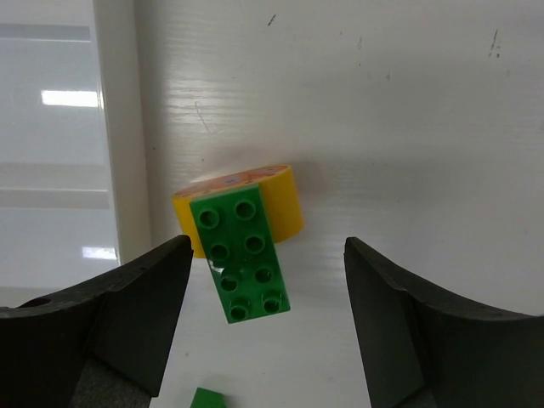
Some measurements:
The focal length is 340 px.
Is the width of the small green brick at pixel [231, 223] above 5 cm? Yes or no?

No.

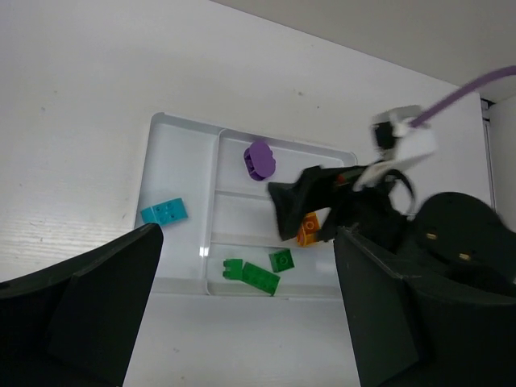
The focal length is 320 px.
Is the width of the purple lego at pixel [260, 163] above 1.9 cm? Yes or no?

Yes.

